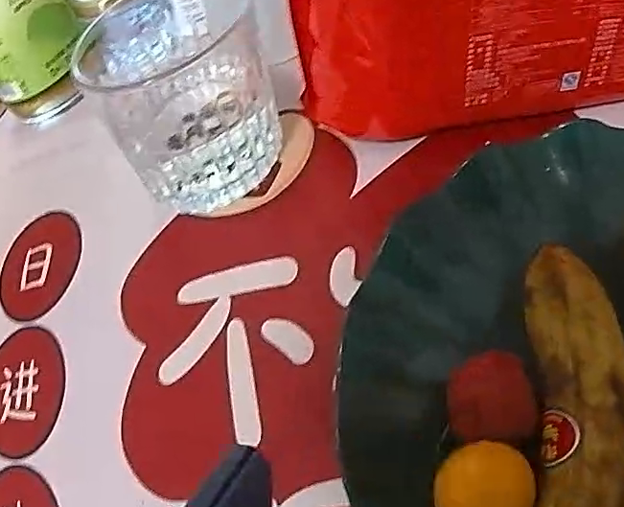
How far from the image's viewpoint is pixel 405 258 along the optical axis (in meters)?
0.216

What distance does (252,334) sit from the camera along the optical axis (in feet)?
0.787

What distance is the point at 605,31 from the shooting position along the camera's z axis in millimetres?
221

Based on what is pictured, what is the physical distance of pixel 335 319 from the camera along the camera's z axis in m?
0.235

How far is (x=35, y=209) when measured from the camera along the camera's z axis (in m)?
0.310

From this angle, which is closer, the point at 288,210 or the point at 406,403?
the point at 406,403

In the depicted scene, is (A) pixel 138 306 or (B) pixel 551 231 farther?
(A) pixel 138 306

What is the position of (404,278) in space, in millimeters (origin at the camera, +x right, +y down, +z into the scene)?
(34, 9, 213)

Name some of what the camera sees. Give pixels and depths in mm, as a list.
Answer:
- banana (581, 462): 147 mm
- small red fruit (492, 397): 171 mm
- dark green plate (442, 222): 222 mm
- small orange (485, 493): 152 mm

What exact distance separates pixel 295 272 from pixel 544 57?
142mm

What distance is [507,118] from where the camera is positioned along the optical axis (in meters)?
0.264

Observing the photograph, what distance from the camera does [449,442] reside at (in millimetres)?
184

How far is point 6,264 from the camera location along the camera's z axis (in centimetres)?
29.4

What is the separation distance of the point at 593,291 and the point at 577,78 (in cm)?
11.8

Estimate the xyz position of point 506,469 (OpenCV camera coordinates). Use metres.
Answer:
(0.053, 0.062, 0.153)

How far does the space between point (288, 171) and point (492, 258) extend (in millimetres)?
111

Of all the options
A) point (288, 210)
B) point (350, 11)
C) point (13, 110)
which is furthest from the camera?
point (13, 110)

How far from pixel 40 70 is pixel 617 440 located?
1.148ft
